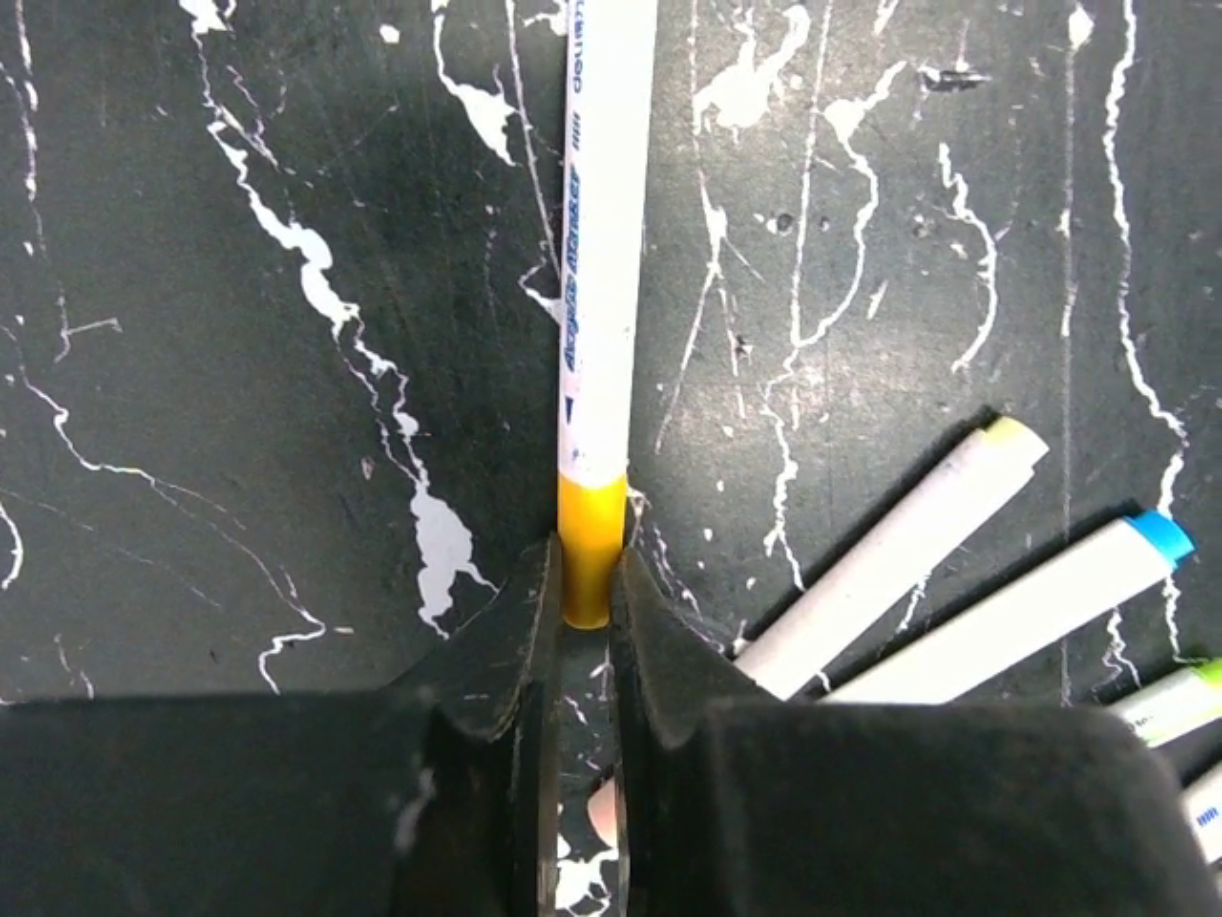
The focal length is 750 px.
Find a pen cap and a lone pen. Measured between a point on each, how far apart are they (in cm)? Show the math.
Pen cap: pixel (589, 533), depth ≈ 13.8 cm
Lone pen: pixel (604, 247), depth ≈ 12.6 cm
Offset in the image plane ≈ 4.9 cm
Depth offset = 13.8 - 12.6 = 1.2 cm
Distance = √(offset in the image plane² + depth offset²) = √(4.9² + 1.2²) = 5.0 cm
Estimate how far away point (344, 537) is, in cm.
14.7
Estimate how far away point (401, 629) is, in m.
0.155
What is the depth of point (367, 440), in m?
0.140
